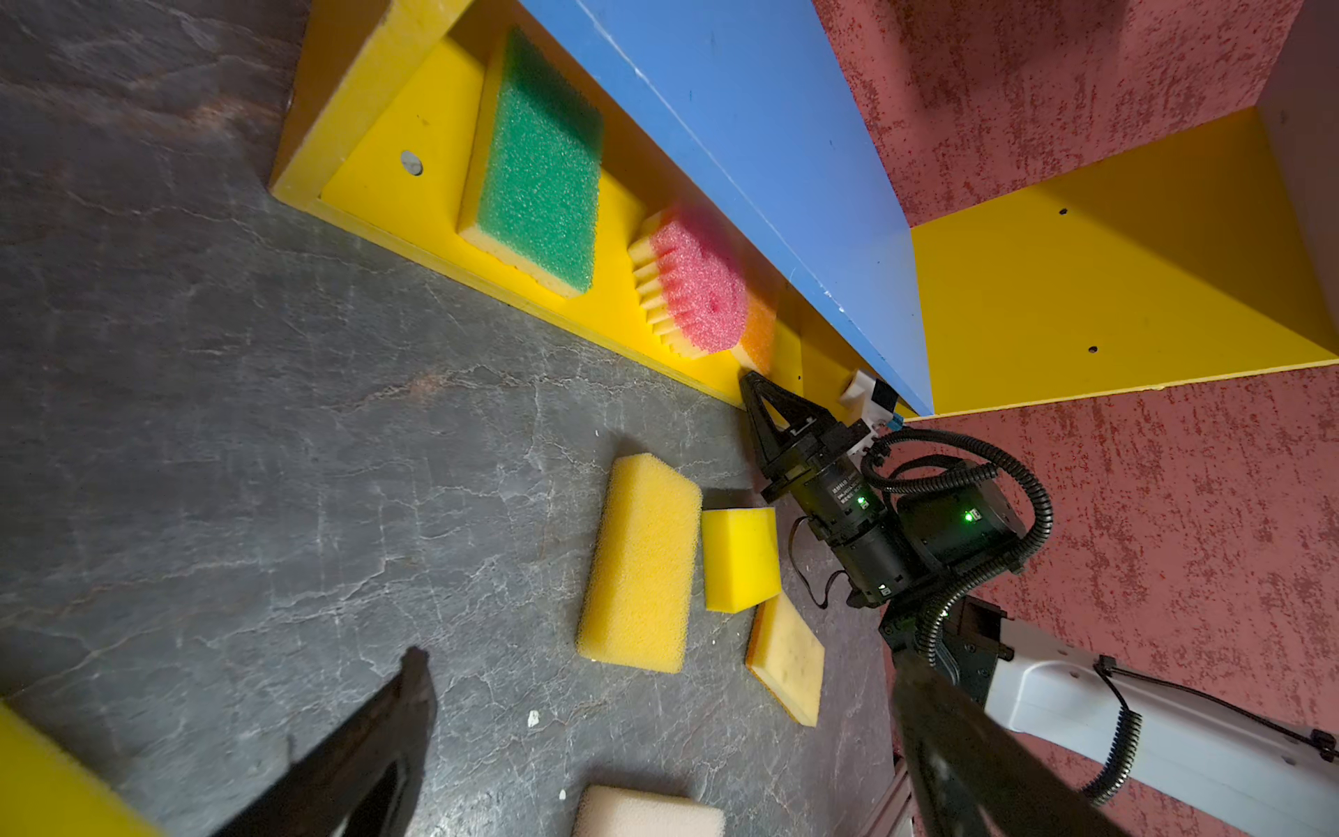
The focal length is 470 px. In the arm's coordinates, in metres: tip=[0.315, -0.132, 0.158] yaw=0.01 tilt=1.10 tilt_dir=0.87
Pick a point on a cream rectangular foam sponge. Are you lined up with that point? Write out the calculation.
Cream rectangular foam sponge: at (616, 812)
Where the gripper would land if lowered vertically: (354, 628)
Offset right in the picture: about 0.128 m
Offset up in the picture: about -0.093 m
Picture right, in the arm's axes = (cos(yaw), sin(yaw)) = (cos(0.01), sin(0.01)) = (1.000, 0.010)
Picture up, in the arm's axes = (-sin(yaw), cos(yaw)) = (-0.010, 1.000)
Move = offset right * picture right + offset up * picture up = 0.128 * (1.000, 0.010) + (-0.093) * (-0.010, 1.000) = (0.129, -0.092) m
Goal = tip + move = (0.315, -0.132) + (0.129, -0.092) = (0.444, -0.224) m
Length of the move = sqrt(0.129^2 + (-0.092)^2) = 0.158 m
Lined up (within 0.02 m)? 0.158 >= 0.02, so no
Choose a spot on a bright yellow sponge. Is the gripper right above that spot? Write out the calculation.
Bright yellow sponge: at (634, 620)
Where the gripper would land if lowered vertically: (354, 628)
Offset right in the picture: about 0.134 m
Offset up in the picture: about -0.007 m
Picture right, in the arm's axes = (cos(yaw), sin(yaw)) = (cos(0.01), sin(0.01)) = (1.000, 0.010)
Picture up, in the arm's axes = (-sin(yaw), cos(yaw)) = (-0.010, 1.000)
Move = offset right * picture right + offset up * picture up = 0.134 * (1.000, 0.010) + (-0.007) * (-0.010, 1.000) = (0.134, -0.006) m
Goal = tip + move = (0.315, -0.132) + (0.134, -0.006) = (0.449, -0.138) m
Length of the move = sqrt(0.134^2 + (-0.006)^2) = 0.134 m
Lined up (within 0.02 m)? 0.134 >= 0.02, so no
